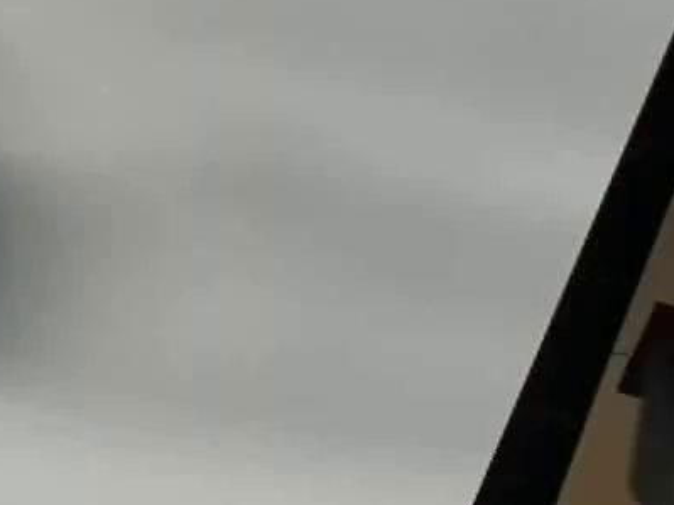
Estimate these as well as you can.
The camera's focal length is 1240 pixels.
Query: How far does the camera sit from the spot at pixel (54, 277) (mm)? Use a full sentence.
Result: The distance from the camera to the spot at pixel (54, 277) is 466 mm.
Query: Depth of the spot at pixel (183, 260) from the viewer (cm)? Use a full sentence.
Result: The camera is separated from the spot at pixel (183, 260) by 47.4 cm.
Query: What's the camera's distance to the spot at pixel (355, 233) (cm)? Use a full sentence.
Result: The distance from the camera to the spot at pixel (355, 233) is 48.3 cm.
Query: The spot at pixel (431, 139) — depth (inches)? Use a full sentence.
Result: The z-distance from the camera to the spot at pixel (431, 139) is 18.5 in.
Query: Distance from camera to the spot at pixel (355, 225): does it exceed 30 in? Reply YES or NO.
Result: NO.
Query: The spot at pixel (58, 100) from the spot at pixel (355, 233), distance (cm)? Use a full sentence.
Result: The distance of the spot at pixel (58, 100) from the spot at pixel (355, 233) is about 12.5 cm.
